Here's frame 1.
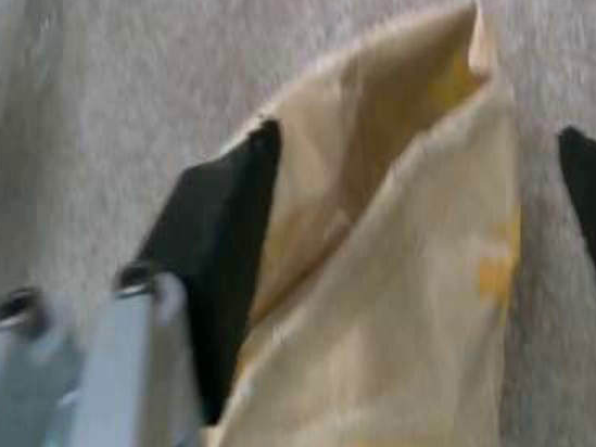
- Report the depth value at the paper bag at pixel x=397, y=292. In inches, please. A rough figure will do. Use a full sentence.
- The paper bag at pixel x=397, y=292 is at a depth of 5 in.
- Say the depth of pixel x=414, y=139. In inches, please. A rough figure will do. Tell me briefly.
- Looking through the camera, pixel x=414, y=139 is about 5 in away.
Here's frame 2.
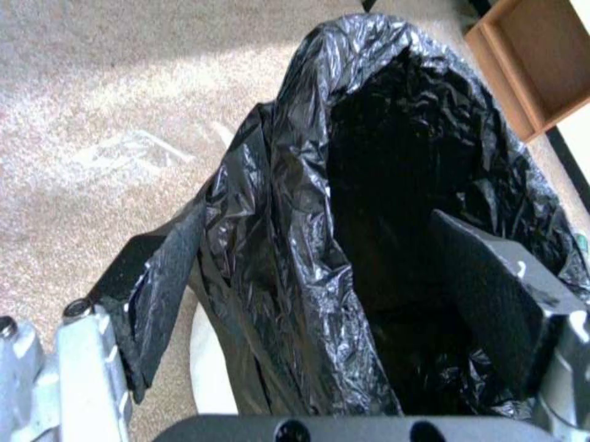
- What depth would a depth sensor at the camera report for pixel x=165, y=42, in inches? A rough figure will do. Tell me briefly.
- Along the camera's viewing axis, pixel x=165, y=42 is 16 in out.
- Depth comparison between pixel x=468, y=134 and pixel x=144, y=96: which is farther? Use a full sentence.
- Of pixel x=468, y=134 and pixel x=144, y=96, the more remote from the camera is pixel x=144, y=96.
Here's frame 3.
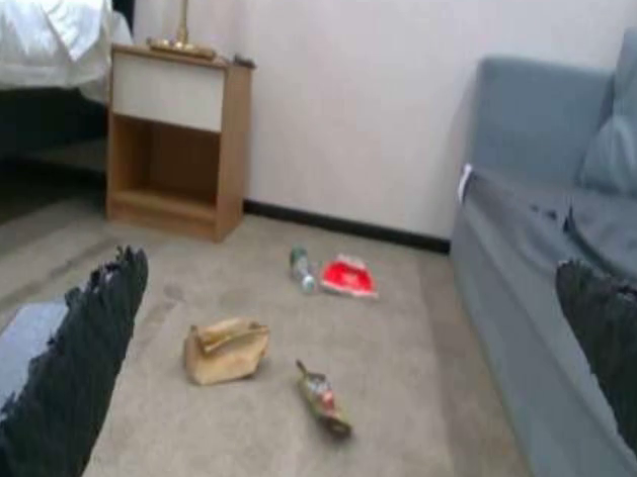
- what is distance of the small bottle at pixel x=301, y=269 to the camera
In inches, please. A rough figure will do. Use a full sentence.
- Relative to the camera, the small bottle at pixel x=301, y=269 sits at a depth of 56 in.
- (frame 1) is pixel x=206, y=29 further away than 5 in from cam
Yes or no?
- Yes.
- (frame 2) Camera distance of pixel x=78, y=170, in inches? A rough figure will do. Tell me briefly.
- Pixel x=78, y=170 appears at a camera distance of 12 in.
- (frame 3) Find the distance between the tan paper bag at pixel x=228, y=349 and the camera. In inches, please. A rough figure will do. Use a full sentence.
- Along the camera's viewing axis, the tan paper bag at pixel x=228, y=349 is 38 in out.
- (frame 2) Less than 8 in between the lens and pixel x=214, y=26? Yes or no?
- No.
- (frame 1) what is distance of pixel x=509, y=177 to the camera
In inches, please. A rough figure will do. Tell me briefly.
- Pixel x=509, y=177 is at a depth of 5 in.
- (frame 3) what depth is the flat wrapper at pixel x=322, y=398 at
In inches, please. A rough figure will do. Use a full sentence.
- The z-distance from the camera to the flat wrapper at pixel x=322, y=398 is 36 in.
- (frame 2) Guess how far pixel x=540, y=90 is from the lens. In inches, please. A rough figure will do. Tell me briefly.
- The depth of pixel x=540, y=90 is 51 in.
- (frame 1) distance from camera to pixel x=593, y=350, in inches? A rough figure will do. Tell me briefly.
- The camera's distance to pixel x=593, y=350 comes out to 5 in.
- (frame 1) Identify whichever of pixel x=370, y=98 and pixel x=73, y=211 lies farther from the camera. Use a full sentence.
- Between pixel x=370, y=98 and pixel x=73, y=211, the one lying at greater depth is pixel x=73, y=211.
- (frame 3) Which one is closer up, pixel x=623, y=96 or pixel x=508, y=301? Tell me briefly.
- Depth-wise, of pixel x=623, y=96 and pixel x=508, y=301, the nearer is pixel x=508, y=301.
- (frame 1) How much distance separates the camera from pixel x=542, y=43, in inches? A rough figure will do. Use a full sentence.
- Judging by eye, pixel x=542, y=43 is 6 in from the camera.
